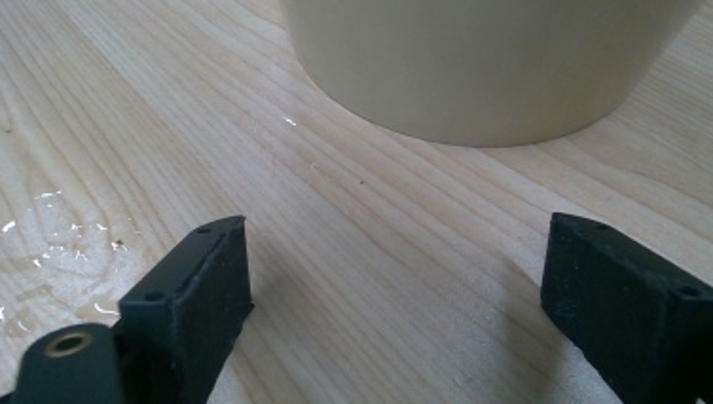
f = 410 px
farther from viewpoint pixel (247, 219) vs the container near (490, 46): pixel (247, 219)
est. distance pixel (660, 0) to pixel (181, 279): 113 millimetres
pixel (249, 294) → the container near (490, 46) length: 83 millimetres
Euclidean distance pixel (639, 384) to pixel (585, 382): 34 millimetres
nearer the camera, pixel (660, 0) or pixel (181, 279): pixel (181, 279)
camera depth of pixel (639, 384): 63 millimetres
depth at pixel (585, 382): 94 millimetres
